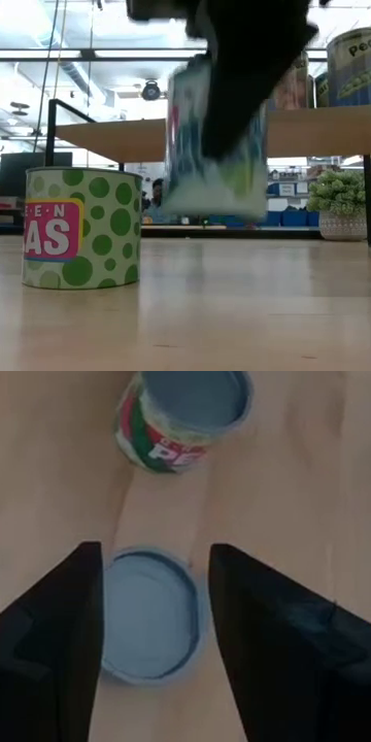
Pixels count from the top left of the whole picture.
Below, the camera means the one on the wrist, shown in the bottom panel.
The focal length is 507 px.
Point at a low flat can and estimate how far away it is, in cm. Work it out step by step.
Position in the image: (150, 610)
Endpoints: (151, 683), (156, 550)
Size in pixels = sqrt((156 - 151)^2 + (683 - 550)^2) = 133 px
Physical size: about 6.3 cm
Depth = focal length * physical size / size in pixels = 507 * 6.3 / 133 = 24.0 cm
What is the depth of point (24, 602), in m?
0.07
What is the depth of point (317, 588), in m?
0.31
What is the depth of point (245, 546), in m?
0.30
